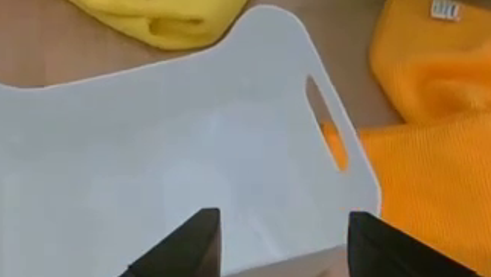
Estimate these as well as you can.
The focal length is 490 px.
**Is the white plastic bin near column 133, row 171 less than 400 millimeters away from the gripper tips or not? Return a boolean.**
True

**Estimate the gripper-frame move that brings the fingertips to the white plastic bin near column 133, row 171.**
Left by 75 millimeters, down by 62 millimeters, forward by 169 millimeters

